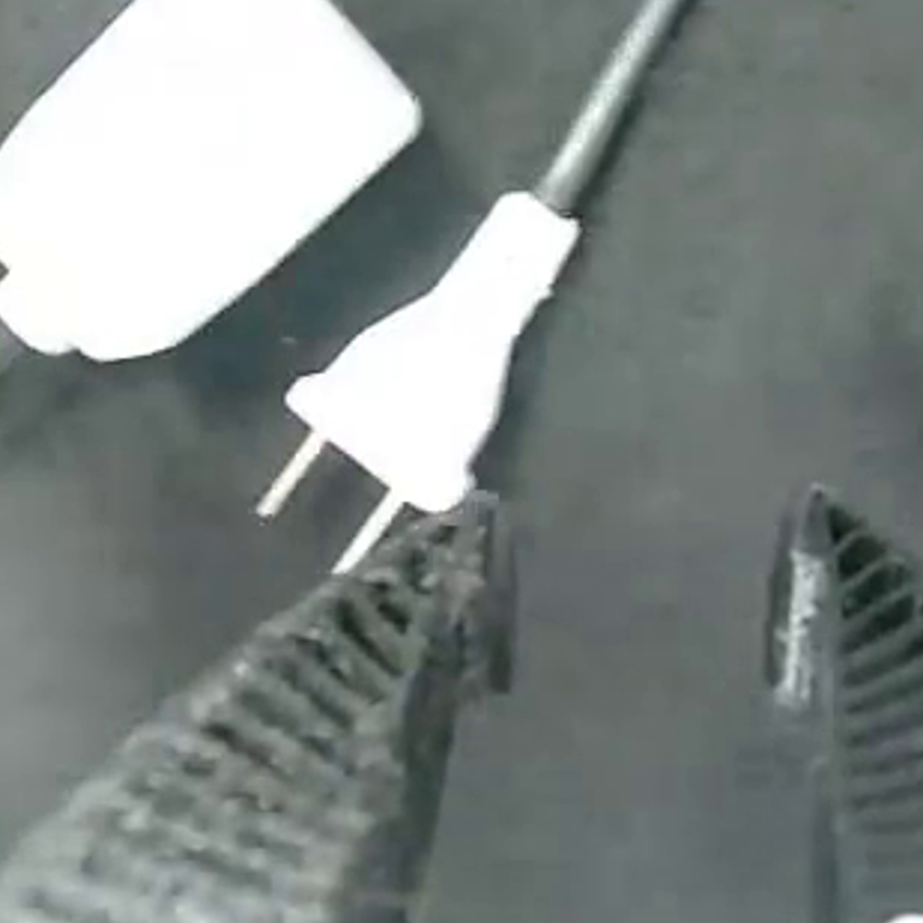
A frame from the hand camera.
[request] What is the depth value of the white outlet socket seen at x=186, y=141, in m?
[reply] 0.157 metres
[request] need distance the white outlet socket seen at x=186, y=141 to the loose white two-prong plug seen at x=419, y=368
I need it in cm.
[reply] 3.8 centimetres
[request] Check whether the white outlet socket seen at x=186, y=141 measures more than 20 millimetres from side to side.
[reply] Yes
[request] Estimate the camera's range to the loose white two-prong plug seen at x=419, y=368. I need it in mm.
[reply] 166 millimetres
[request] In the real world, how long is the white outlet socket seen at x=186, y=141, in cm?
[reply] 5.6 centimetres
